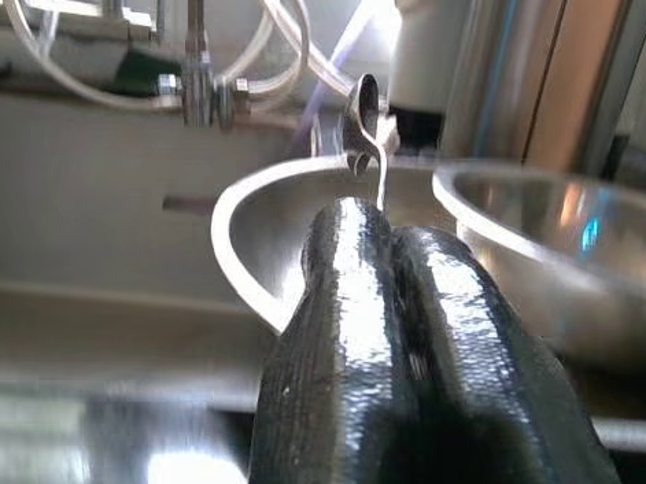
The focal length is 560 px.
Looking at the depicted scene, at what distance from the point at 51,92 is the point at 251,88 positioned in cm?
22.8

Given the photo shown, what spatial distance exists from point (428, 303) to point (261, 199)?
14.7cm

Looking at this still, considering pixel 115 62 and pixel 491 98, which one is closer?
pixel 491 98

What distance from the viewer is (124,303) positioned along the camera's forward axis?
617mm

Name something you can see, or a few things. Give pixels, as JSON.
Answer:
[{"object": "small steel spoon", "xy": [366, 128]}]

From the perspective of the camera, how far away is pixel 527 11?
0.33 meters

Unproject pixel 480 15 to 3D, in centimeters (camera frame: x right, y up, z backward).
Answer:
(10.0, 14.5, -34.8)

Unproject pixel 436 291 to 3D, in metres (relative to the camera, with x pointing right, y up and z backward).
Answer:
(0.014, -0.006, -0.070)

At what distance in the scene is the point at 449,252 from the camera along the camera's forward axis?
3.07 inches

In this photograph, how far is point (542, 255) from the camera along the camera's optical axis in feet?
0.54

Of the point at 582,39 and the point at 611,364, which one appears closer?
the point at 611,364

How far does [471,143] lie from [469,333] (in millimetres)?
326

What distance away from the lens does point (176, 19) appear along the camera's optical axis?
0.54 metres

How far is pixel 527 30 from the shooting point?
33.3cm

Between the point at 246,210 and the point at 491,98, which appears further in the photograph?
the point at 491,98

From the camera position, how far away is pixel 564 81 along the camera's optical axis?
13.39 inches

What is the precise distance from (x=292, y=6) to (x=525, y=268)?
0.39m

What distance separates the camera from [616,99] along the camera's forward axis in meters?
0.35
